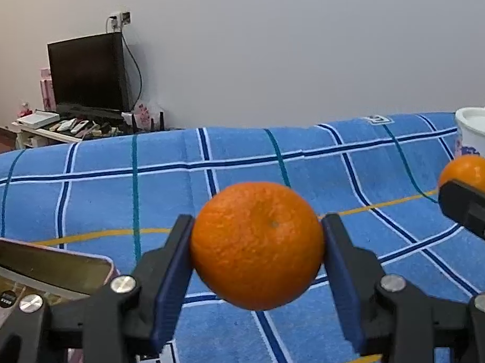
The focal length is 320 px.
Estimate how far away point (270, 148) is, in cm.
35.4
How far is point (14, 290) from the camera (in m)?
0.183
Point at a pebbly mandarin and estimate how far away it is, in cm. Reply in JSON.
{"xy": [258, 245], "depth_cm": 9.2}
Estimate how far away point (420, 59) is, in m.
1.099
